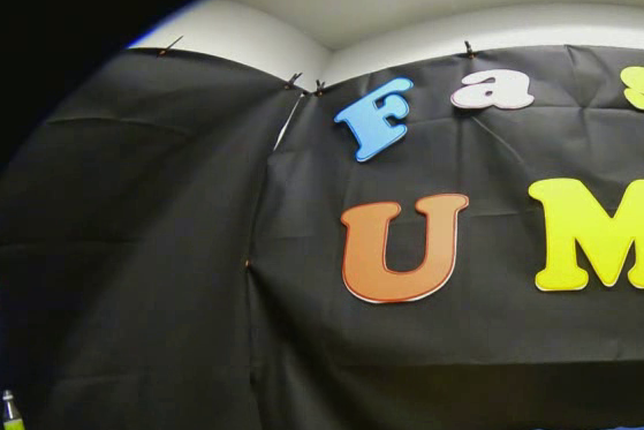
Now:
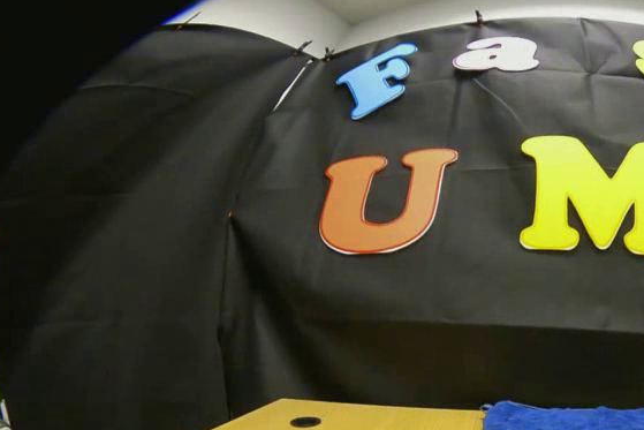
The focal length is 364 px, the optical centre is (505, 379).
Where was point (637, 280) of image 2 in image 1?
[642, 313]
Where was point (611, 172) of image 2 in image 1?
[611, 212]
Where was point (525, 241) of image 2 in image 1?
[541, 284]
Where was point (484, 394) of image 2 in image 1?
[516, 426]
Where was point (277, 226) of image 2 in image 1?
[298, 275]
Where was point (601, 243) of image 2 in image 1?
[608, 281]
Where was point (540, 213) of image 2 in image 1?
[552, 256]
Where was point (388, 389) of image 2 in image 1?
[426, 425]
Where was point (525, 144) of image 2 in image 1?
[532, 188]
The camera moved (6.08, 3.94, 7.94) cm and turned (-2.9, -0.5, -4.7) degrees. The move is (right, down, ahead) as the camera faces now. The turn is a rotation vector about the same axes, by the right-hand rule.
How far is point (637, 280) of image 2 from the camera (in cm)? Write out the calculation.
Match in image 1: (642, 313)
Lens distortion: too large to triangulate
Depth by eye ≈ 62.0 cm
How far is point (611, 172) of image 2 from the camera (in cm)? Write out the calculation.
Match in image 1: (611, 212)
Lens distortion: too large to triangulate
Depth by eye ≈ 59.1 cm
